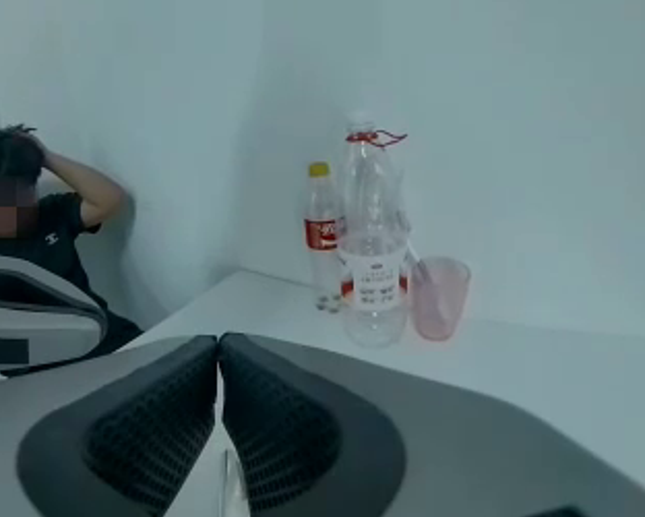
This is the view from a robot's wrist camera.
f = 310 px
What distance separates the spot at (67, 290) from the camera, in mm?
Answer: Looks like 162 mm.
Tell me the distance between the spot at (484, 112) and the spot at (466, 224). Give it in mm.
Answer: Approximately 151 mm.
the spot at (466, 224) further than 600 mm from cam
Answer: No.
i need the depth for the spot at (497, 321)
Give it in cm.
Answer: About 48.1 cm.
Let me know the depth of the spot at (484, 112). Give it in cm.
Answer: The spot at (484, 112) sits about 36.0 cm away.
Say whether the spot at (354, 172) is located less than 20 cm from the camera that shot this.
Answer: No.
